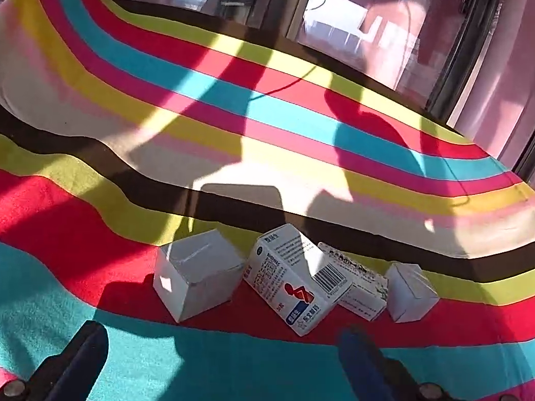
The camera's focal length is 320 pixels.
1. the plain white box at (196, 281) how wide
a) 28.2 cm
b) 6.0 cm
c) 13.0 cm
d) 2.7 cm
b
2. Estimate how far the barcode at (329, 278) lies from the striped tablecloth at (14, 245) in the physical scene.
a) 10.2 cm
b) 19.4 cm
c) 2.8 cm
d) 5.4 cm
b
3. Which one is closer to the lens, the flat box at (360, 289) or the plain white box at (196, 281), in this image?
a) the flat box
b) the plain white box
b
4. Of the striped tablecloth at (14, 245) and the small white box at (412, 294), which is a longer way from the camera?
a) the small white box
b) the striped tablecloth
a
